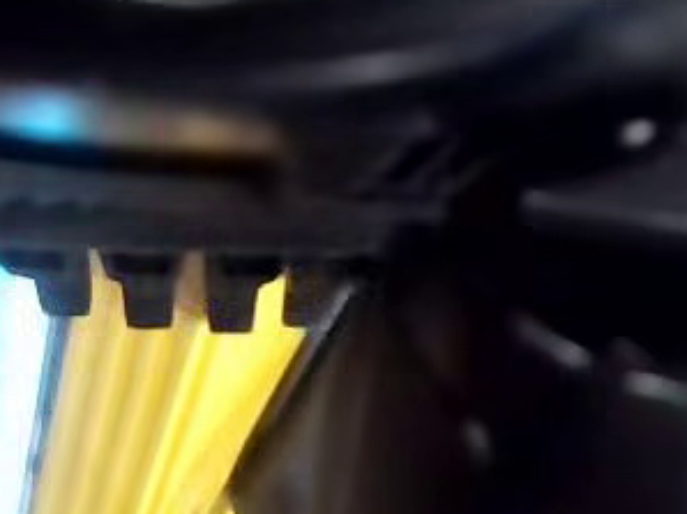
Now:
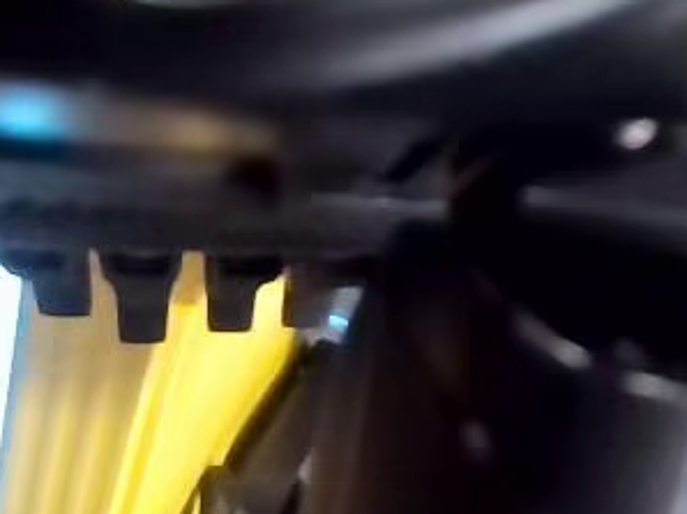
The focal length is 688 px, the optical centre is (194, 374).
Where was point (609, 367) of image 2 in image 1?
on the gripper
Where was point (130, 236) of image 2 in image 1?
on the gripper
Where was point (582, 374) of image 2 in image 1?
on the gripper
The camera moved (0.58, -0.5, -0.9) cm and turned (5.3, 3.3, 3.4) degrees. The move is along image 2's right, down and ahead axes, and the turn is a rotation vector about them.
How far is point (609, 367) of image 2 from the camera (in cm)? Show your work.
Same point in image 1: it moves with the camera, so can't triangulate
Depth ~ 4.4 cm
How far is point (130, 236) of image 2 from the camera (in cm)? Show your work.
Same point in image 1: it moves with the camera, so can't triangulate
Depth ~ 7.1 cm
